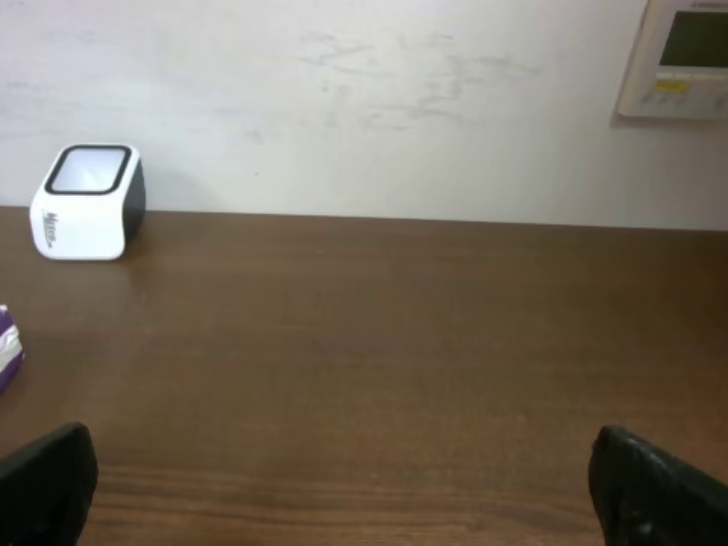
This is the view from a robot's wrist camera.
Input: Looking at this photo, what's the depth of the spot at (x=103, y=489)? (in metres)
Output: 0.270 m
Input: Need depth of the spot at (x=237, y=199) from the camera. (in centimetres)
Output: 61.6 cm
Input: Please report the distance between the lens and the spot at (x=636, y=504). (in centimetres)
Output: 8.3 cm
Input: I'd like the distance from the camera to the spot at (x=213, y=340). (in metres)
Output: 0.394 m
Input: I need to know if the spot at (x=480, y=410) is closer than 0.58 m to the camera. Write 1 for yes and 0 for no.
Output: 1
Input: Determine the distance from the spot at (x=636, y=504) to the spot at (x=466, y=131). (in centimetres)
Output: 55.1 cm
